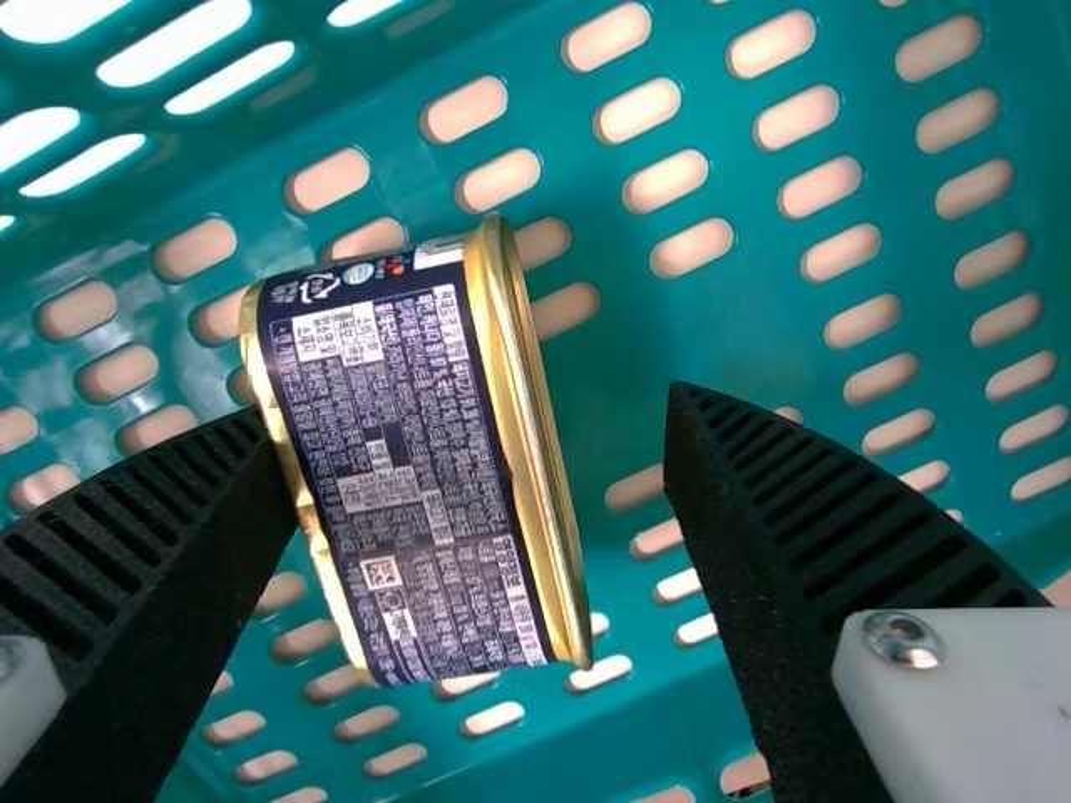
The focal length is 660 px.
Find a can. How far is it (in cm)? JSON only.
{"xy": [395, 363], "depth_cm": 11.8}
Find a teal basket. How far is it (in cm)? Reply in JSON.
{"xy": [842, 251], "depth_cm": 17.0}
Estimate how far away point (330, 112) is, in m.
0.15
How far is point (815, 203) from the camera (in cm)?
16.6
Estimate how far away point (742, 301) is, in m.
0.17
